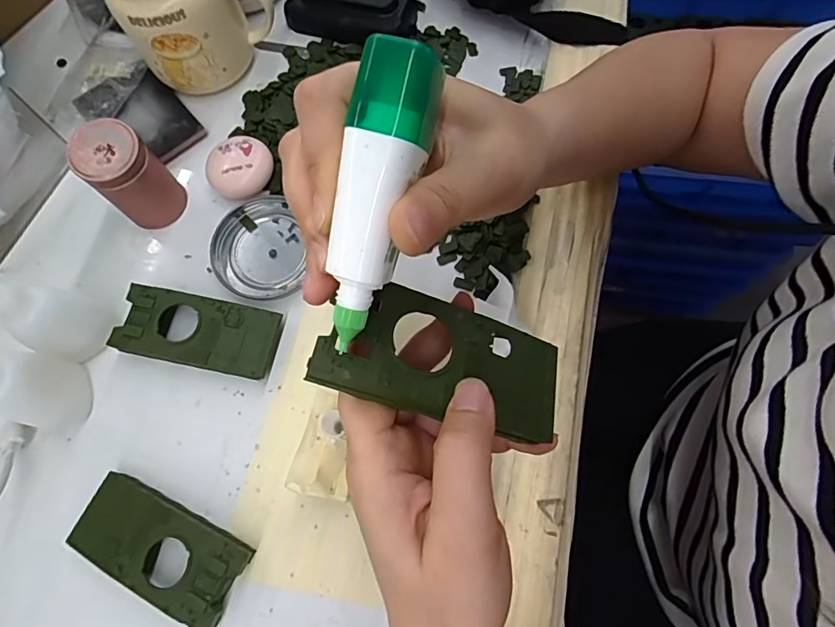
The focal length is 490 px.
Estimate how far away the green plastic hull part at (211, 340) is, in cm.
32.6
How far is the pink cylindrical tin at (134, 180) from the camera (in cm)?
33.4
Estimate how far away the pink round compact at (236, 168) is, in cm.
36.5
